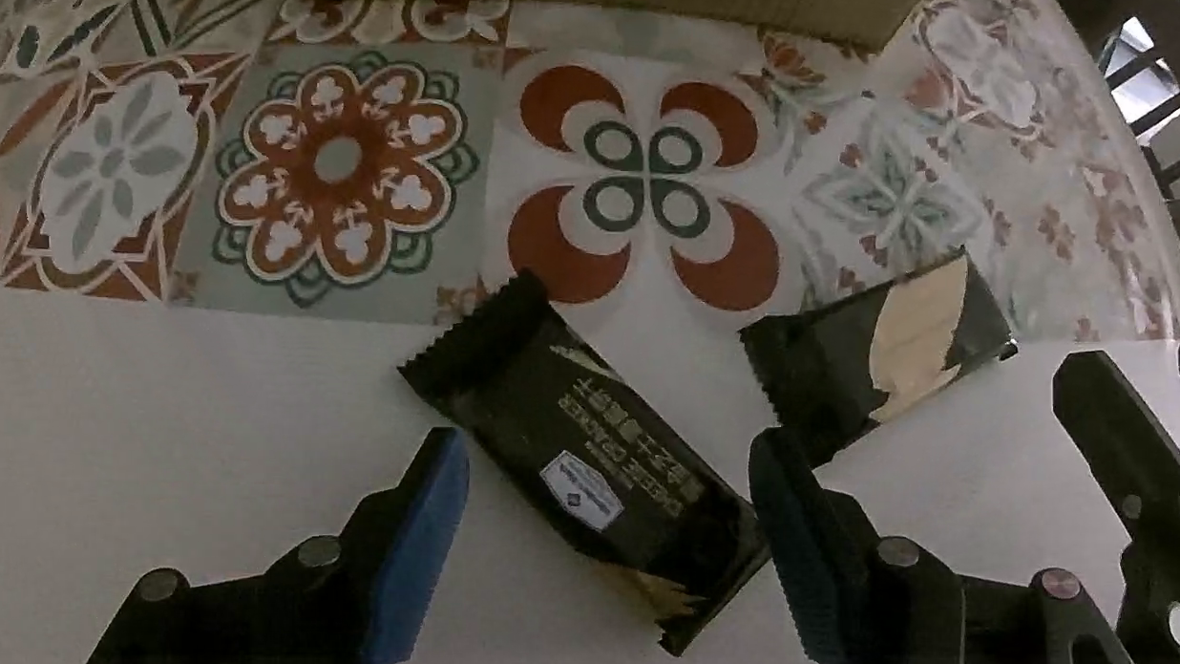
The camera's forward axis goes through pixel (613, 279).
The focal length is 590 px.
Query: Give me the signed offset of the black cheese cracker packet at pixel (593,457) from the camera along each of the axes x right, y down, z forward, in mm.
Result: [-4, 36, 124]
